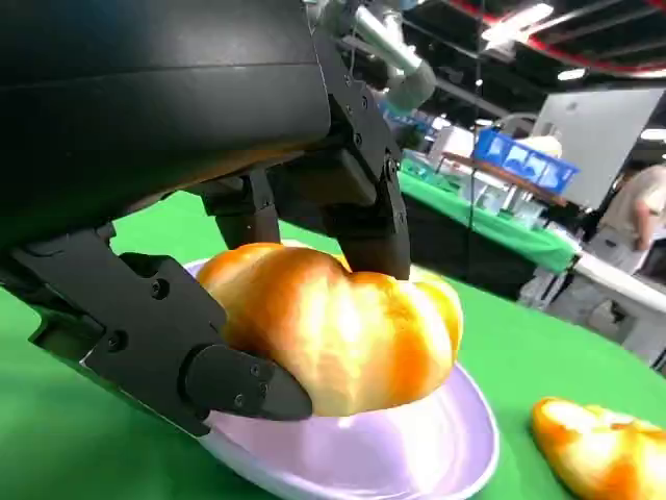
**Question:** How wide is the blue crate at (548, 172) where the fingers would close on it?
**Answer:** About 63 mm.

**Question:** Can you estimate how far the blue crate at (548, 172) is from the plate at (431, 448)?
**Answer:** Roughly 871 mm in a straight line.

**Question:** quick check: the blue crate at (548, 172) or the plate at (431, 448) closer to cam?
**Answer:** The plate is closest.

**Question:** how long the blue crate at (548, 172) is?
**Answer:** Maybe 220 mm.

